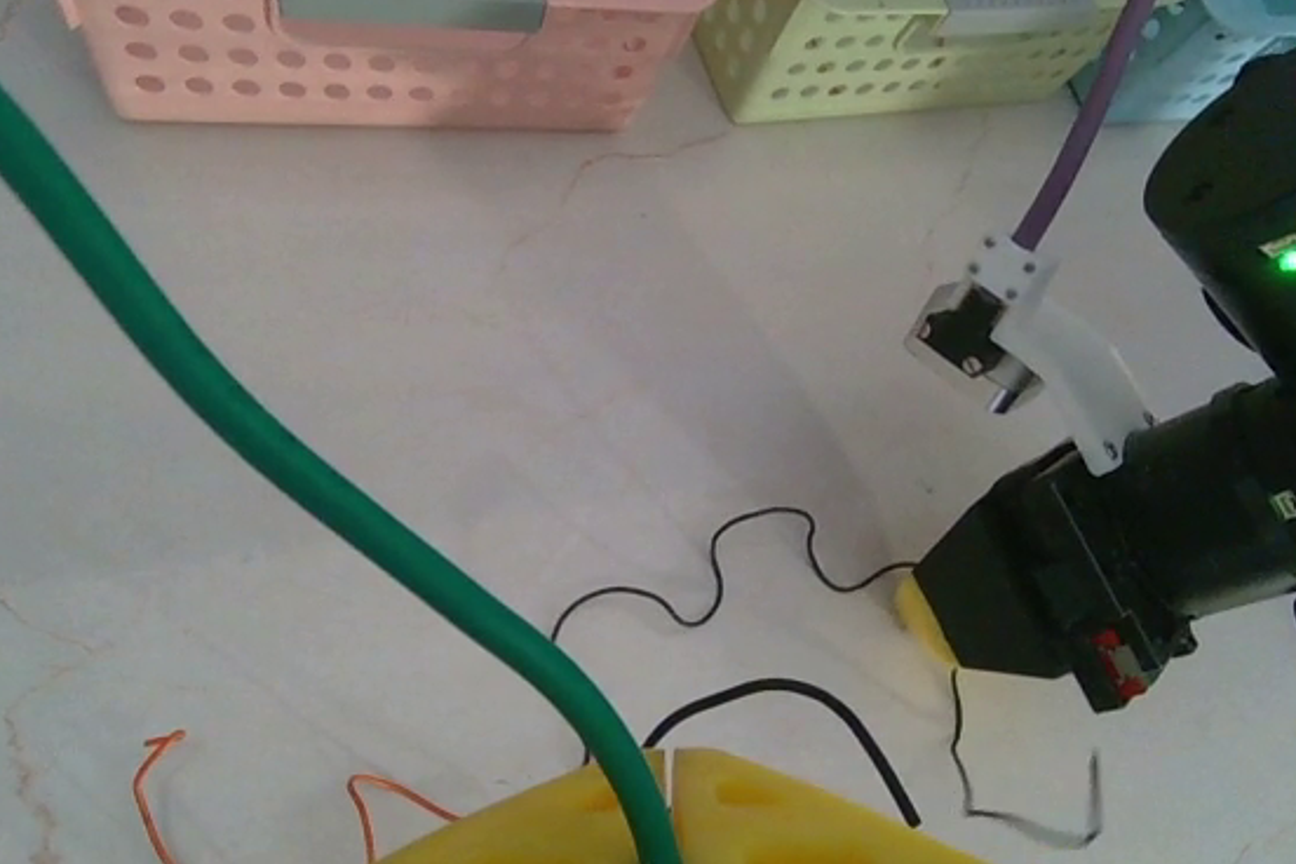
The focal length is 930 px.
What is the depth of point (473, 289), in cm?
33.8
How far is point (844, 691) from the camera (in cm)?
32.8
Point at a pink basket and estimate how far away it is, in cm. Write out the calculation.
Location: (538, 10)
Opposite edges: (64, 10), (700, 10)
Apparent size = 700 - 64 = 636 px
Physical size: about 19.3 cm
Distance = focal length * physical size / apparent size = 930 * 19.3 / 636 = 28.2 cm
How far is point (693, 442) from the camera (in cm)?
34.4
